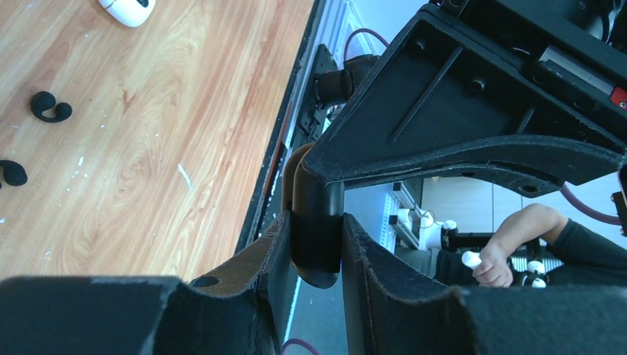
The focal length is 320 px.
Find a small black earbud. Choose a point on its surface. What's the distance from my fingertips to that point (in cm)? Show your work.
Where the fingertips would meet: at (316, 218), depth ~ 14.9 cm
Small black earbud: at (42, 101), depth ~ 25.3 cm
Forward = object depth - fingertip depth = 25.3 - 14.9 = 10.4 cm
Right of the fingertips ~ -22.0 cm
Down from the fingertips ~ -8.1 cm
Total distance = sqrt(forward**2 + right**2 + down**2) = sqrt(10.4**2 + (-22.0)**2 + (-8.1)**2) = 25.6 cm
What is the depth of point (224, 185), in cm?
42.3
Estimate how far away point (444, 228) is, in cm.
113.3
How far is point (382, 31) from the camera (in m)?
0.84
